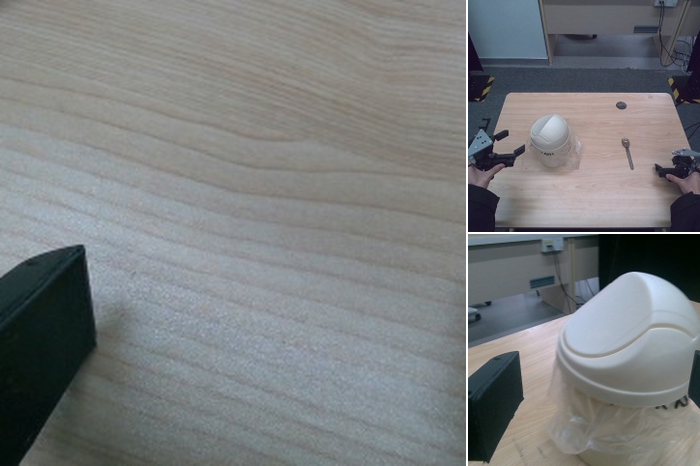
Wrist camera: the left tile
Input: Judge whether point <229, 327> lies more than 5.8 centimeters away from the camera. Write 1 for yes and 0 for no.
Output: 1
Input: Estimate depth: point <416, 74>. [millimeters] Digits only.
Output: 129
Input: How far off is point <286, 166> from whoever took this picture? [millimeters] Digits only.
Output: 117
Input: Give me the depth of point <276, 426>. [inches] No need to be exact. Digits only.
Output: 4
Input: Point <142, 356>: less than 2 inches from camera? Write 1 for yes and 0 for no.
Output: 0
